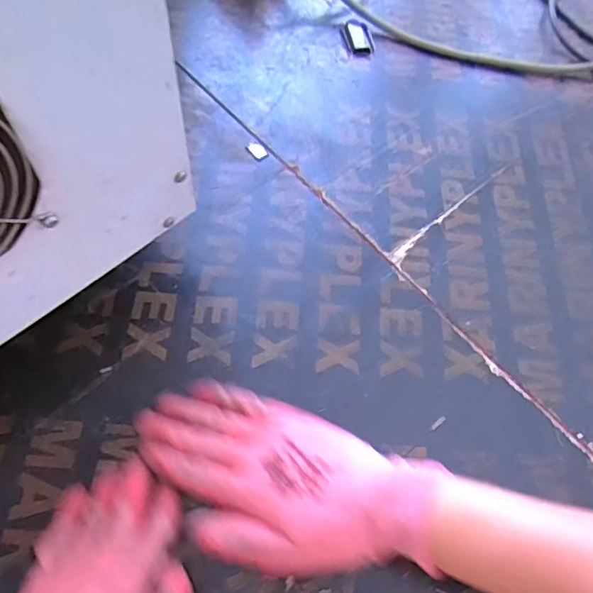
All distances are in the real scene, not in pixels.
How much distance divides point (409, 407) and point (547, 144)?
11.80 inches

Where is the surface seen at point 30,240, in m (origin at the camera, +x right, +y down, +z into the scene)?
(-0.139, -0.029, 0.284)

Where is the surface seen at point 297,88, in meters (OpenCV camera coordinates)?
(0.001, -0.201, 0.526)

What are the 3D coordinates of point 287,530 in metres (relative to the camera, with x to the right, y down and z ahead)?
(-0.005, 0.132, 0.308)

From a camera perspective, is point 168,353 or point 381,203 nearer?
point 168,353

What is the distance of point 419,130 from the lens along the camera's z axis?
51.3cm

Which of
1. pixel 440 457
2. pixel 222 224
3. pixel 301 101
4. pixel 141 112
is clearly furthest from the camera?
pixel 301 101

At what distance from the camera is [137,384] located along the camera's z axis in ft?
1.251

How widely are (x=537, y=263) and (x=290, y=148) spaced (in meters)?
0.232

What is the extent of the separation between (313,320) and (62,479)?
200 millimetres

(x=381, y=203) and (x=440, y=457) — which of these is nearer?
(x=440, y=457)

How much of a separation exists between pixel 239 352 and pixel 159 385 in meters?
0.060

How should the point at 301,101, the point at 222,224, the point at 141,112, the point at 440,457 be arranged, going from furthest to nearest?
the point at 301,101, the point at 222,224, the point at 440,457, the point at 141,112

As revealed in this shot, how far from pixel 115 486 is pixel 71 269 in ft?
0.446

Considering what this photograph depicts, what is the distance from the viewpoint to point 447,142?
1.663ft

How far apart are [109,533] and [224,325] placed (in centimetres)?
15.7

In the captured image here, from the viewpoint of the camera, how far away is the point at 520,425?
1.252ft

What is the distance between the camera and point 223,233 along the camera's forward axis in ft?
1.449

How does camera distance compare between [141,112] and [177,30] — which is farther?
[177,30]

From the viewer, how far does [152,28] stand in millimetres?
255

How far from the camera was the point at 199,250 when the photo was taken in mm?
435

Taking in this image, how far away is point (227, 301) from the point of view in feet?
1.365

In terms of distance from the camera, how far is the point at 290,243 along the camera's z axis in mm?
438
